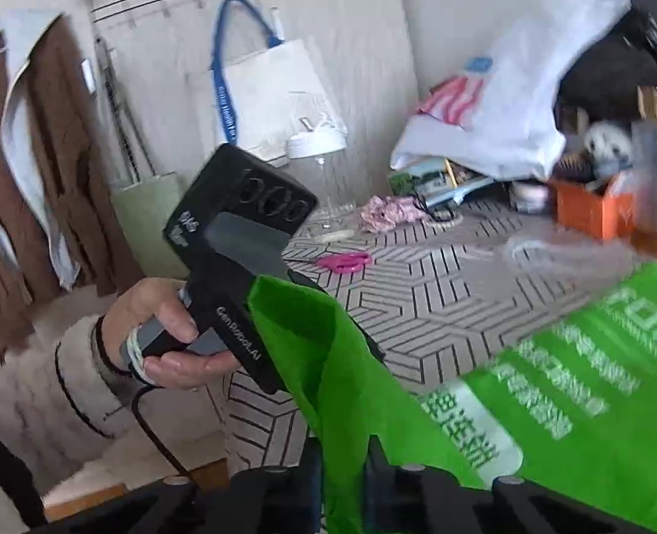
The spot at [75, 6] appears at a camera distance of 757 millimetres.
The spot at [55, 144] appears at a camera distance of 812 millimetres.
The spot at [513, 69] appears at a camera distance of 535 millimetres.
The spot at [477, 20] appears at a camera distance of 873 millimetres.
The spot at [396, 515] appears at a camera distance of 86 millimetres.
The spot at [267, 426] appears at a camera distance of 312 millimetres.
